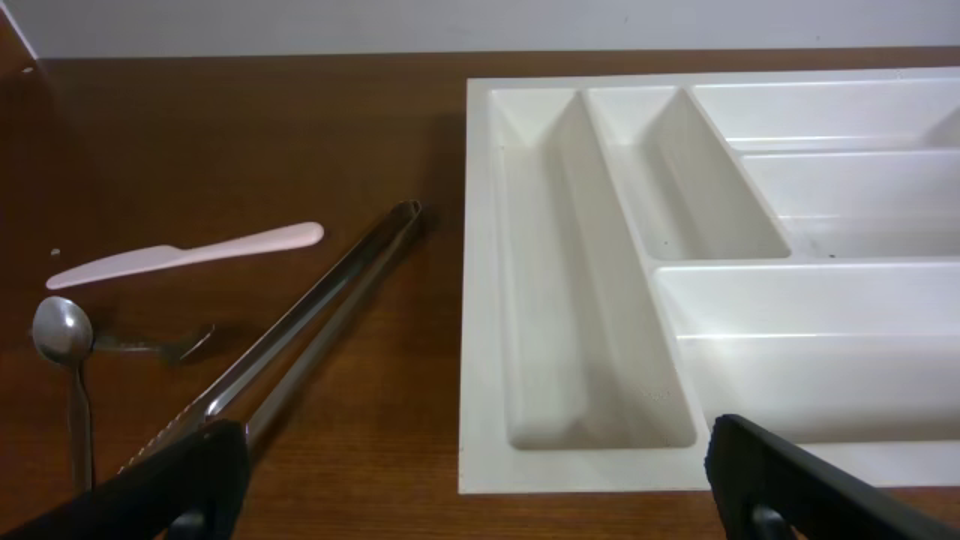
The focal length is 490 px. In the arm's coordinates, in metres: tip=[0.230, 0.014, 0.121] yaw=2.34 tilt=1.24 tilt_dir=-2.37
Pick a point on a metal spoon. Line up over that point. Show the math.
Metal spoon: at (62, 323)
Where the gripper would land: below the image
Offset right in the image ~ -0.233 m
Offset up in the image ~ 0.124 m
Image right, in the arm's axes = (cos(yaw), sin(yaw)) = (cos(2.34), sin(2.34)) = (-0.696, 0.718)
Image up, in the arm's axes = (-sin(yaw), cos(yaw)) = (-0.718, -0.696)
Move = offset right * image right + offset up * image up = -0.233 * (-0.696, 0.718) + 0.124 * (-0.718, -0.696) = (0.073, -0.254) m
New position = tip + move = (0.230, 0.014) + (0.073, -0.254) = (0.303, -0.240) m
Length of the move = sqrt(0.073**2 + (-0.254)**2) = 0.264 m
Lined up before the move (within 0.02 m)? 0.264 >= 0.02, so no
